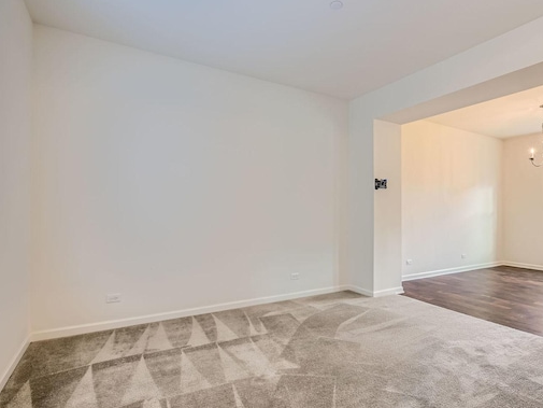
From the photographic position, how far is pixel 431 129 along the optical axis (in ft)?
19.9

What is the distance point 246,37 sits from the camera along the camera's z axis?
10.5 ft

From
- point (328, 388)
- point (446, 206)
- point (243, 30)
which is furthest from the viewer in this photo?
point (446, 206)

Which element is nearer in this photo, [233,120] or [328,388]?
[328,388]

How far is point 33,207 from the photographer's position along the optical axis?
310cm

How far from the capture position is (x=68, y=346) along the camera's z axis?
2.98 meters

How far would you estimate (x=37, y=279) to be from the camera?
10.2 feet

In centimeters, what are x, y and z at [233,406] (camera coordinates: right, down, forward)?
(-24, 130, 202)

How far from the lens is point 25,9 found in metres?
2.84

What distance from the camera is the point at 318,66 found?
3.78m

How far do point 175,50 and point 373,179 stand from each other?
3.10 meters

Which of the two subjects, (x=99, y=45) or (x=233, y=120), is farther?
(x=233, y=120)

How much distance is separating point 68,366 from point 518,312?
490 cm

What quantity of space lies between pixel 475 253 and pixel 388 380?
578cm

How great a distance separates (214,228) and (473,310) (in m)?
3.47

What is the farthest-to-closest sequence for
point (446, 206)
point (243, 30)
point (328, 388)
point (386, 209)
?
point (446, 206), point (386, 209), point (243, 30), point (328, 388)

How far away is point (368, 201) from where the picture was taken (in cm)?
458

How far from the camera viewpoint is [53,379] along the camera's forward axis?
7.93 feet

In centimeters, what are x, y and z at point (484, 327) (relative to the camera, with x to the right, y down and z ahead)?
(231, 134, 324)

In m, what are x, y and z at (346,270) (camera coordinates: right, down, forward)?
(1.21, 1.06, 4.89)

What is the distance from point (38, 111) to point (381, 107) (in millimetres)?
4077

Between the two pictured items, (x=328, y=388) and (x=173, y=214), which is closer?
(x=328, y=388)

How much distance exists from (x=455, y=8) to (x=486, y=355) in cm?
305
